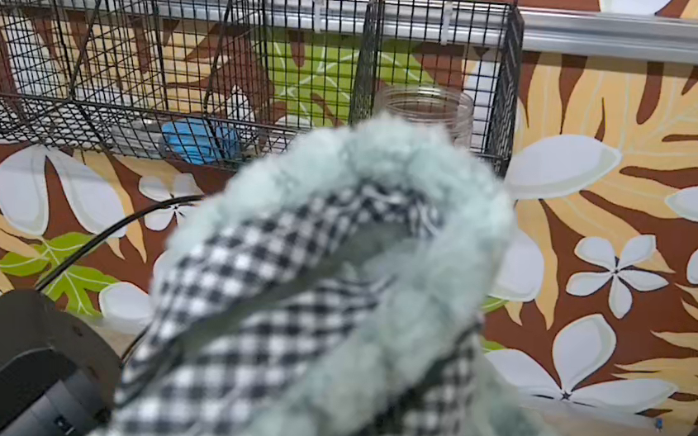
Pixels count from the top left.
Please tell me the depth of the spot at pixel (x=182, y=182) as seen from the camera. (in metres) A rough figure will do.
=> about 0.66 meters
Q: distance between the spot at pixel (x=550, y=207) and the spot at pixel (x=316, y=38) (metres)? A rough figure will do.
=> about 0.29 meters
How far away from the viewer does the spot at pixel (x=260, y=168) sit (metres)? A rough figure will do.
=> about 0.07 meters
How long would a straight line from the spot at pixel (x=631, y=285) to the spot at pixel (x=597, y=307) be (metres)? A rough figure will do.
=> about 0.04 meters
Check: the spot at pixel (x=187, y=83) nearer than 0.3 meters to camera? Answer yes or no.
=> no
